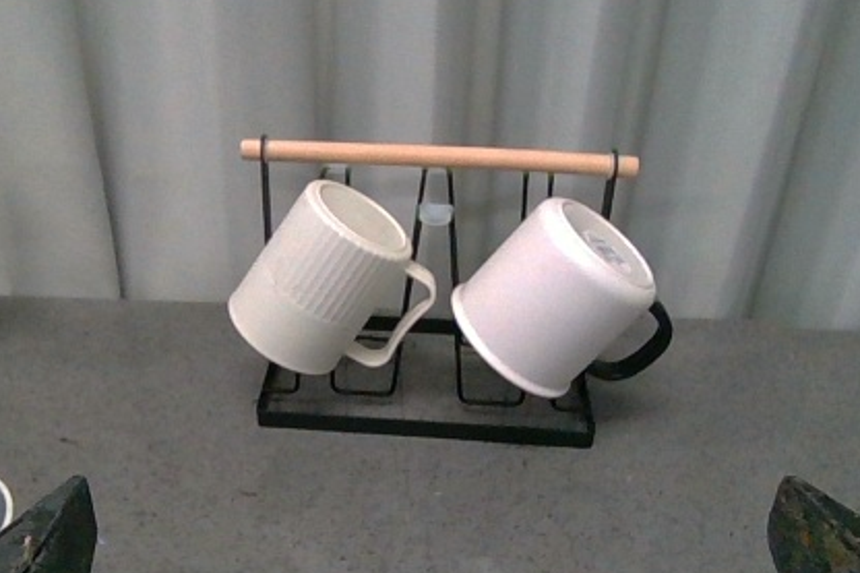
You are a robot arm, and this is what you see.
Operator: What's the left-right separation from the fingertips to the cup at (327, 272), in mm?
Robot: Left: 22 mm.
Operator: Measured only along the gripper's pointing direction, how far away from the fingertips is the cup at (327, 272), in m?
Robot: Around 0.350 m.
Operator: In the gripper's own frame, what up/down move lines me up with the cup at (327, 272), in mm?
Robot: Down: 149 mm.
